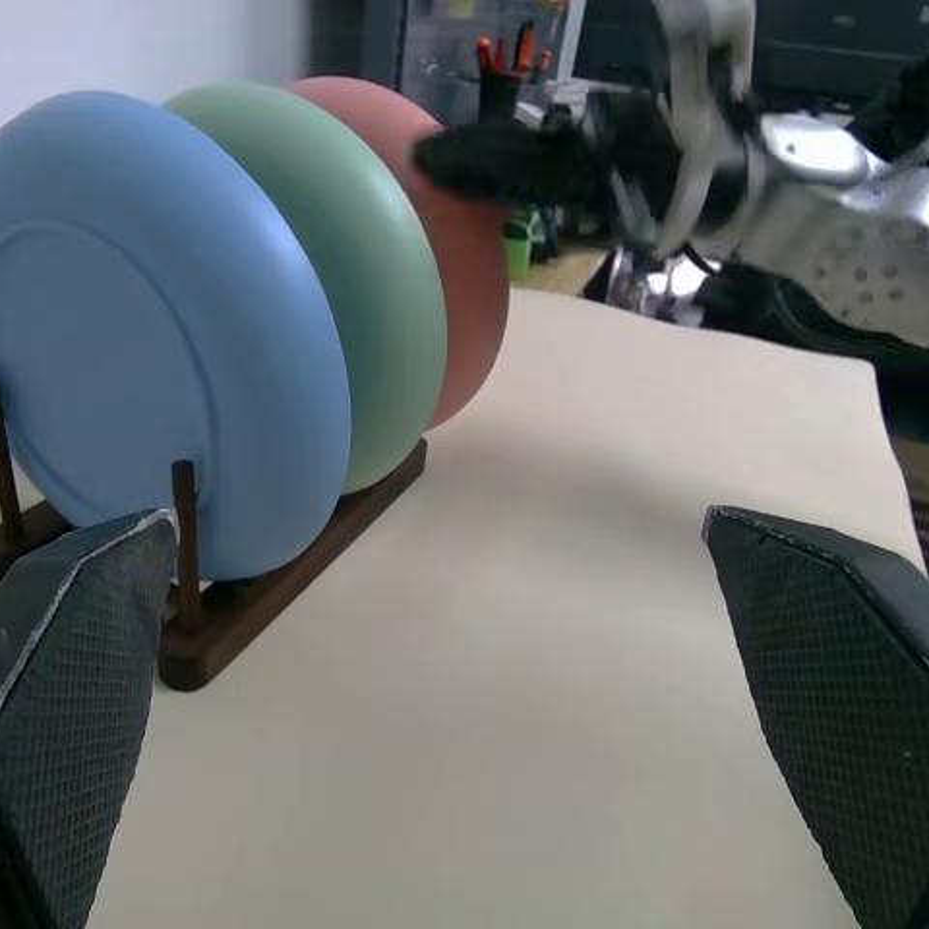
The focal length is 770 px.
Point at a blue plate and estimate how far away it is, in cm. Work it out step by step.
Position in the image: (136, 295)
Edges: (31, 108), (271, 568)
Size in pixels = √((271 − 31)² + (568 − 108)²) = 519 px
Physical size ≈ 17.0 cm
Depth = focal length × physical size ÷ size in pixels = 770 × 17.0 ÷ 519 = 25.2 cm
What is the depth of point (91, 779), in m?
0.073
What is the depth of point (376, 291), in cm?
27.8
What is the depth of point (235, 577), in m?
0.287
